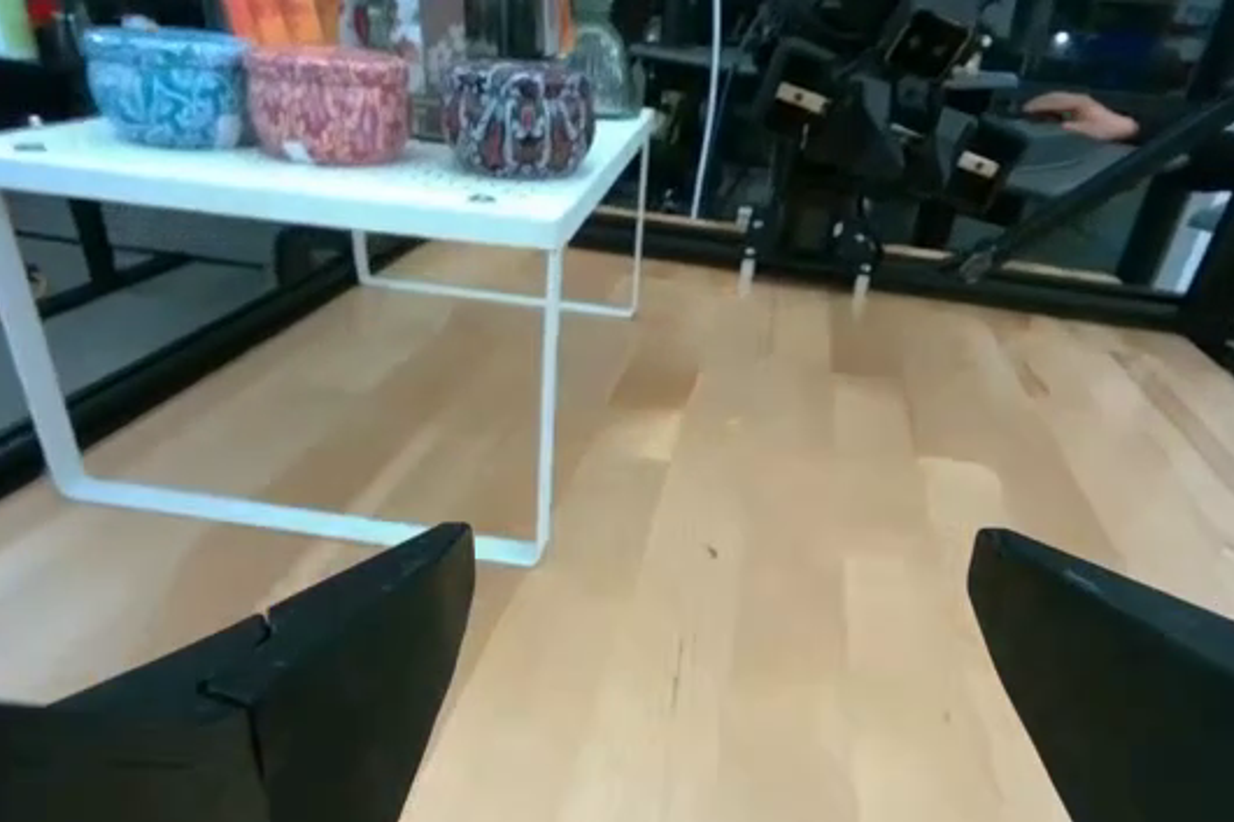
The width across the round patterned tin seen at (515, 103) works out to 4.2 cm.
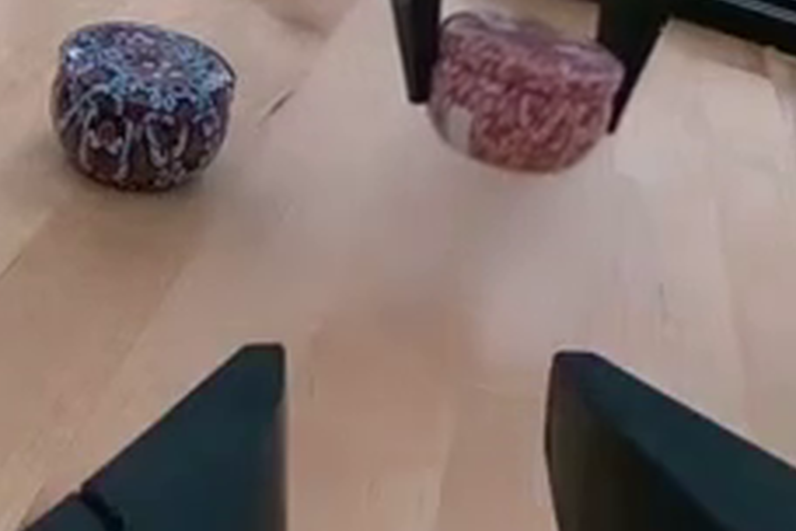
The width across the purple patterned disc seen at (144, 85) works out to 5.9 cm.
